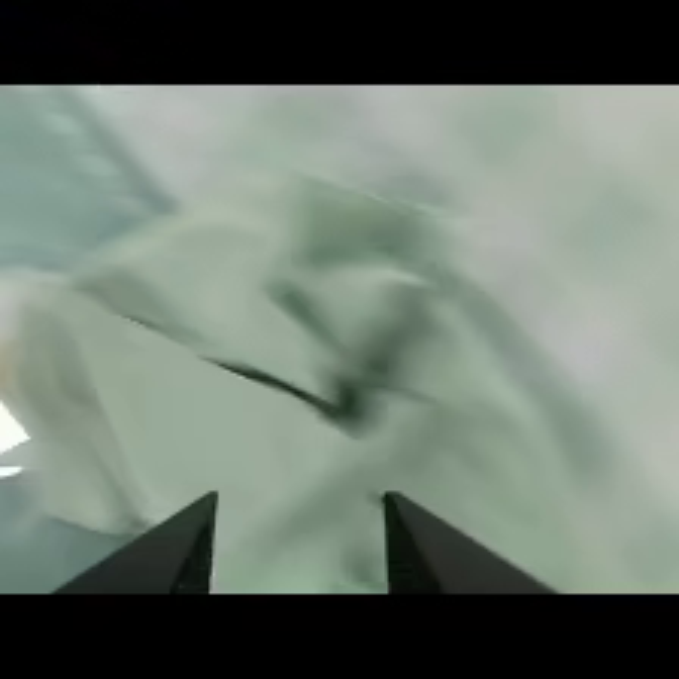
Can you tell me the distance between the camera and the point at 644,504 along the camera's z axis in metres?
0.329

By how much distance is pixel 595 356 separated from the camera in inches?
12.90

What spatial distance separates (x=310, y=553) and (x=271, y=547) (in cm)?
2.3

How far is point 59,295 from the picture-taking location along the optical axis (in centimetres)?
41.6

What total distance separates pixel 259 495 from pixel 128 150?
21.0 centimetres

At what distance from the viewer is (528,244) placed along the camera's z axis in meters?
0.333

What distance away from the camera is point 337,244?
1.189 feet

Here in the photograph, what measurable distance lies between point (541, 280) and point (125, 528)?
27.0 cm

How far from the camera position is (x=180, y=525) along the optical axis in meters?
0.165

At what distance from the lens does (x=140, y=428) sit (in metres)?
0.405

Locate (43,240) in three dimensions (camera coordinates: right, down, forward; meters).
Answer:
(-0.150, -0.082, 0.417)

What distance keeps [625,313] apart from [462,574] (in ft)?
0.751

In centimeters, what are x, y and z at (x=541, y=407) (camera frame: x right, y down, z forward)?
(11.9, 1.5, 33.7)

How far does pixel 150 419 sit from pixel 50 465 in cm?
7.6

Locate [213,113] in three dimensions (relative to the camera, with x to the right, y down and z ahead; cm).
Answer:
(-4.4, -14.3, 37.8)

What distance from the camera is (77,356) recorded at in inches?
16.32

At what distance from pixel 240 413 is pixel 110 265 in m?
0.117

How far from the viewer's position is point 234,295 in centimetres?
38.2
